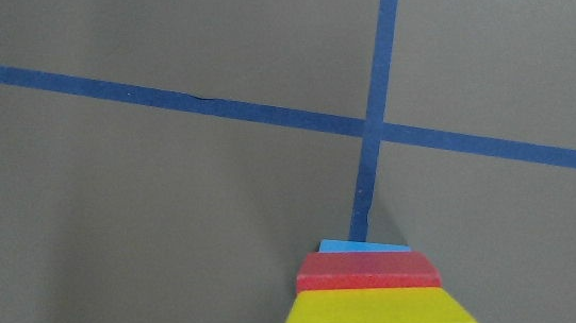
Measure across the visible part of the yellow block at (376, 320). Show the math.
Real size ≈ 5.8 cm
Edges: (288, 320), (474, 320)
Size in the image = 474 - 288 = 186 px
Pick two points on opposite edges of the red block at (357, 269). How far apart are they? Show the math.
Real size ≈ 5.5 cm
Edges: (300, 272), (435, 267)
Size in the image = sqrt((435 - 300)^2 + (272 - 267)^2) = 135 px
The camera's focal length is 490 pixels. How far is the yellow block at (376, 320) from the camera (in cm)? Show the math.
Distance from the camera = focal length * real size / size in the image = 490 * 5.8 / 186 = 15.3 cm
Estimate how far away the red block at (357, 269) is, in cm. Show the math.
Distance from the camera = focal length * real size / size in the image = 490 * 5.5 / 135 = 20.0 cm
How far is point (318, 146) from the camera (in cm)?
27.2
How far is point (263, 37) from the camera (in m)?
0.276
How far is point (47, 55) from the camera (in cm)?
27.7
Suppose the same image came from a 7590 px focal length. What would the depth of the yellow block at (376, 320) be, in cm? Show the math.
Distance from the camera = focal length * real size / size in the image = 7590 * 5.8 / 186 = 236.7 cm
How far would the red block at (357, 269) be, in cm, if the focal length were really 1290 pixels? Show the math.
Distance from the camera = focal length * real size / size in the image = 1290 * 5.5 / 135 = 52.6 cm
